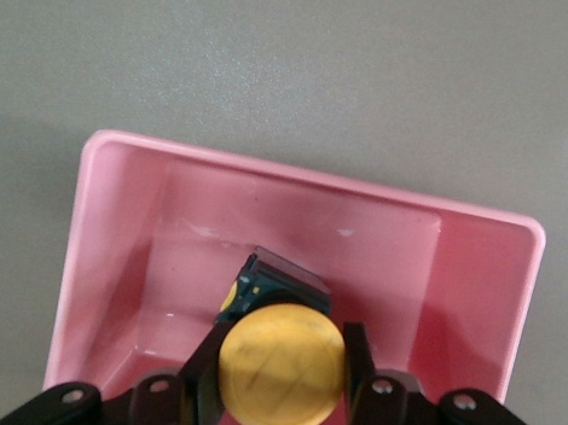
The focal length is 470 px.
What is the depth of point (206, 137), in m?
0.20
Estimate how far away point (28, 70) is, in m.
0.20
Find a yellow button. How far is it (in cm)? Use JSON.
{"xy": [283, 354], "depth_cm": 13.1}
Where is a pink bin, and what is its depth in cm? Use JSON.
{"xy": [435, 272], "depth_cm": 21.4}
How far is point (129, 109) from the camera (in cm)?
20.0
